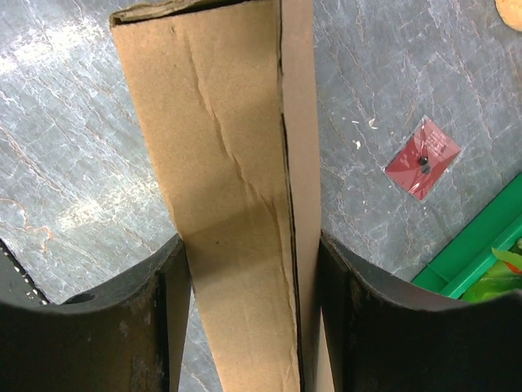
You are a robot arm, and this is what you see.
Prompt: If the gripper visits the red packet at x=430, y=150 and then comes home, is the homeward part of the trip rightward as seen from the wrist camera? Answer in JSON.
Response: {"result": "no"}

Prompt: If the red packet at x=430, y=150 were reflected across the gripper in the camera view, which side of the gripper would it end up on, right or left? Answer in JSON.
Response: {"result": "left"}

